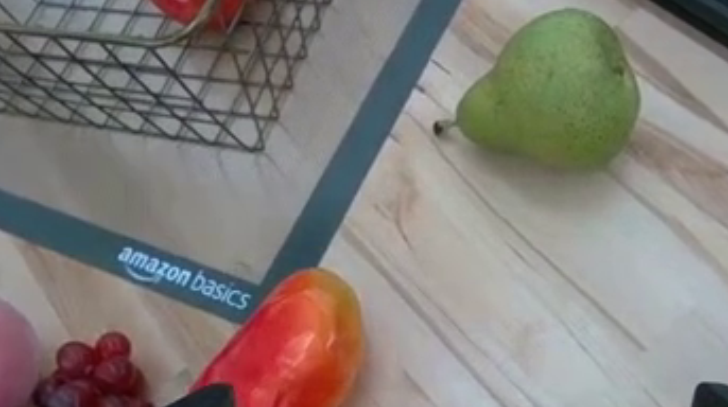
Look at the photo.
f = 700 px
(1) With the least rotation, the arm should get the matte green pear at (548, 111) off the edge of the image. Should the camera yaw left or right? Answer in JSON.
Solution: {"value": "left"}
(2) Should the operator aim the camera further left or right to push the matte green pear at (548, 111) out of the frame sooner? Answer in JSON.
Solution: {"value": "left"}
